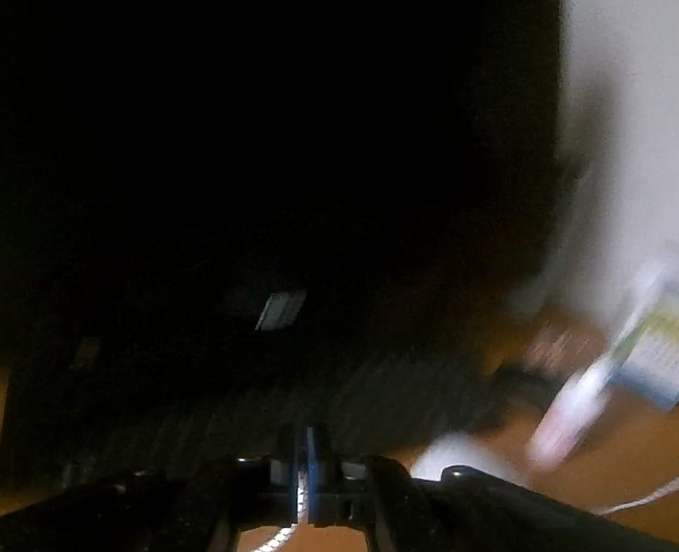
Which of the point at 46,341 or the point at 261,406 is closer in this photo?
the point at 46,341

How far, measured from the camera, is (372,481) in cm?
9.8

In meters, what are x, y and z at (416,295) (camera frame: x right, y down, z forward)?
(0.064, 0.015, 0.390)

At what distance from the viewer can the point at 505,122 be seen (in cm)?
37.5

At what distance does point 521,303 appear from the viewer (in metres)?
0.575

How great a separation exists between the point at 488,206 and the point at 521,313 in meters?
0.241

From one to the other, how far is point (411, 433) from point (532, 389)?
0.507 feet

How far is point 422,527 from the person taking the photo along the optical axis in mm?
69

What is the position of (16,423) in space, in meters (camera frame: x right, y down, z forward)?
(-0.259, 0.113, 0.305)

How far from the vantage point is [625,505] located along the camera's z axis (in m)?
0.365

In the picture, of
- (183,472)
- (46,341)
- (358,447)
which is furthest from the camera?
(358,447)

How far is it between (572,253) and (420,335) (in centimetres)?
28.3

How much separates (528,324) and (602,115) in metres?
0.304

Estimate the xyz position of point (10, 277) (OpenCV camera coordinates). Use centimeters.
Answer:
(-19.0, -0.4, 23.0)

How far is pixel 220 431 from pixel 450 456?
182mm

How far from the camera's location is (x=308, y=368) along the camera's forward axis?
1.414ft

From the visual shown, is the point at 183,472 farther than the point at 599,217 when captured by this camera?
No

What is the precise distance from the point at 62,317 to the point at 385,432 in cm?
27.1

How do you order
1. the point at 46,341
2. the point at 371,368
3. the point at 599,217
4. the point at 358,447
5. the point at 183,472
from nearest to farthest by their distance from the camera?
1. the point at 46,341
2. the point at 183,472
3. the point at 358,447
4. the point at 371,368
5. the point at 599,217

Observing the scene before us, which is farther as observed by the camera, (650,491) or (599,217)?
(599,217)

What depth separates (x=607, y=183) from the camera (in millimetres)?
557

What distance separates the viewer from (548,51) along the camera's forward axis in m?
0.380

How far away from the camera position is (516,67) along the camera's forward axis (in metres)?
0.365
